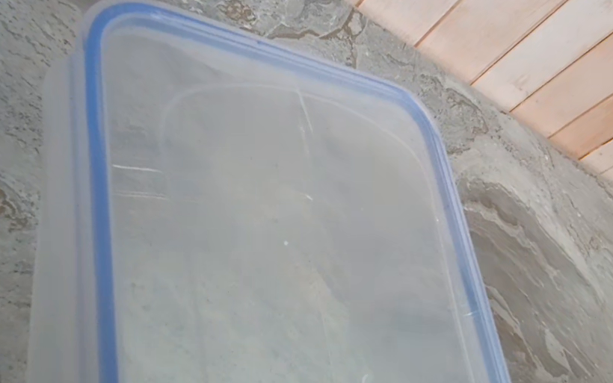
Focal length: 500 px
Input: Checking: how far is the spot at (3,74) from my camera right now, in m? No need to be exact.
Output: 0.22 m
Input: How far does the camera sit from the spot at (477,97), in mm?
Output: 453 mm
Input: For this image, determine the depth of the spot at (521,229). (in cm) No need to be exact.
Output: 40 cm
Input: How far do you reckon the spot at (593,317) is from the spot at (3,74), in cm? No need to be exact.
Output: 45 cm
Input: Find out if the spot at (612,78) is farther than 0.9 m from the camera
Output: No
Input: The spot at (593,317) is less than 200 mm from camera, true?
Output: No
